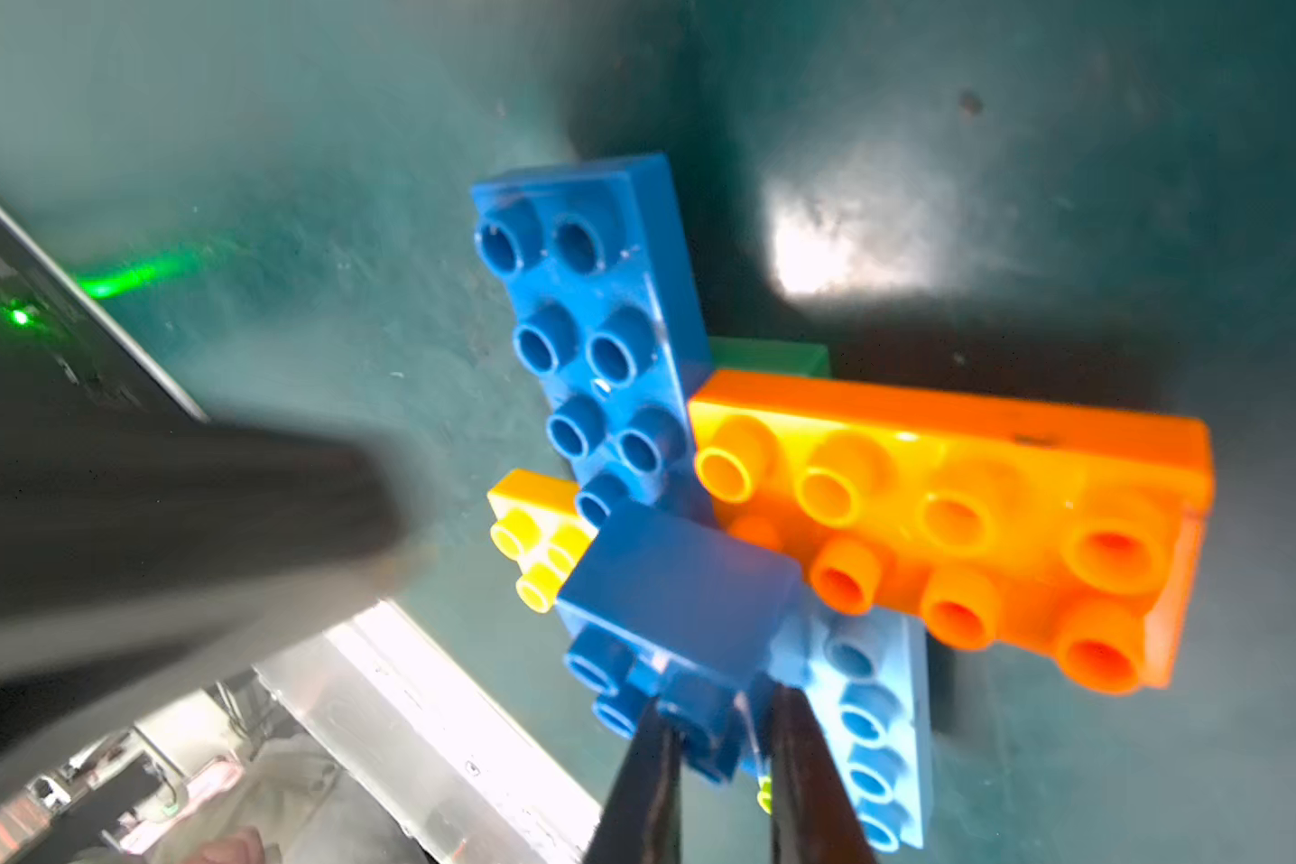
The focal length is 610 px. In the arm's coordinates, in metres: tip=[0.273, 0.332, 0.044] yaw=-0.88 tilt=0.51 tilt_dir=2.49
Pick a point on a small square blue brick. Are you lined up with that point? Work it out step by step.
Small square blue brick: pixel (679, 592)
Going straight down, the gripper lands at: (802, 544)
Gap right in the image ≈ -0.006 m
Gap up in the image ≈ 0.026 m, after correcting for the viewing angle (in raw pixels, the point is below the landing spot)
Image right, in the arm's axes = (cos(yaw), sin(yaw)) = (cos(-0.88), sin(-0.88)) = (0.637, -0.771)
Image up, in the arm's axes = (-sin(yaw), cos(yaw)) = (0.771, 0.637)
Move = gap right × image right + gap up × image up = -0.006 × (0.637, -0.771) + 0.026 × (0.771, 0.637) = (0.016, 0.021) m
Target = tip + move = (0.273, 0.332) + (0.016, 0.021) = (0.289, 0.353) m
Length of the move = √(0.016² + 0.021²) = 0.026 m
Lined up (within 0.02 m)? 0.026 ≥ 0.02, so no
